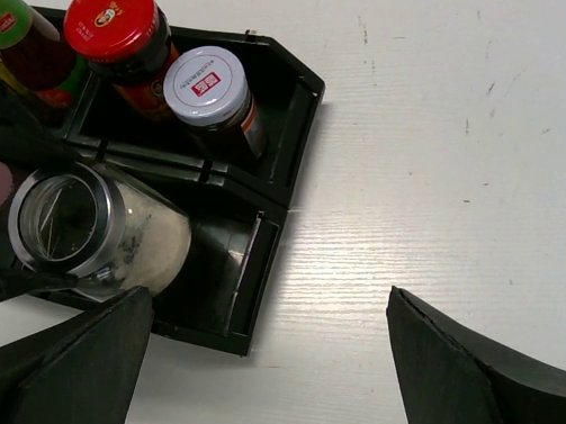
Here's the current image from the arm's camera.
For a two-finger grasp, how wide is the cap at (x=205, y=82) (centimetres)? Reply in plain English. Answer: About 6 centimeters across.
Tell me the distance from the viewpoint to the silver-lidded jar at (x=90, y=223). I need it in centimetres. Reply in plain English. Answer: The depth is 27 centimeters.
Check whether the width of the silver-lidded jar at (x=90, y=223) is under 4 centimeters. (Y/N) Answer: N
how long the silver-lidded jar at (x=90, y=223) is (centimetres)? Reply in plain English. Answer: Approximately 11 centimeters.
